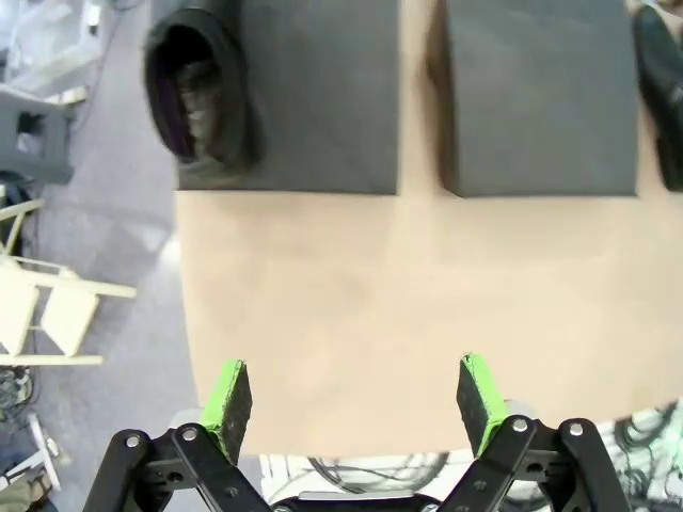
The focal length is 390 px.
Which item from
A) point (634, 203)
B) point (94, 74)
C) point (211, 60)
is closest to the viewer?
point (211, 60)

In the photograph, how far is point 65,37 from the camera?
3.763 ft

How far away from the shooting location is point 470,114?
312mm

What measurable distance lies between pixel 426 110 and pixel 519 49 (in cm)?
12.6

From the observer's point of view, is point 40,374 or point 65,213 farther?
point 40,374

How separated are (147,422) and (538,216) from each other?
1.63 metres

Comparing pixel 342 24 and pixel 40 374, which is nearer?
pixel 342 24

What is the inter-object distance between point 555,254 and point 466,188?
155mm

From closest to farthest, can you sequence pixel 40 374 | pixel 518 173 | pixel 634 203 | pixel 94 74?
pixel 518 173
pixel 634 203
pixel 94 74
pixel 40 374

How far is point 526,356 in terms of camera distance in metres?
0.40

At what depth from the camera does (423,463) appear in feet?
1.86

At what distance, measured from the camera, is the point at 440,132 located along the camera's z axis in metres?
0.39

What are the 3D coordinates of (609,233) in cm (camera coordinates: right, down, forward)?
(32.5, -3.1, 38.6)

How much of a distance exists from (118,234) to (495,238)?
140.1 centimetres

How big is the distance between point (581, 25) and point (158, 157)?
54.52 inches

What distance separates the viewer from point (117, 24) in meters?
1.26

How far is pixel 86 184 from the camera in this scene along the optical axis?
1330 millimetres

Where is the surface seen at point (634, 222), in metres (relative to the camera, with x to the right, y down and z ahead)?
(0.368, -0.046, 0.383)

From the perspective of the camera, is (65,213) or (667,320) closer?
(667,320)

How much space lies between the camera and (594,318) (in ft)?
1.30

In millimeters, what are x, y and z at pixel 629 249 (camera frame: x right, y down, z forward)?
(360, -12, 386)

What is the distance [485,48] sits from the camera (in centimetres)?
29.1

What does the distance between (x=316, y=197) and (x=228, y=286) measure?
137 mm
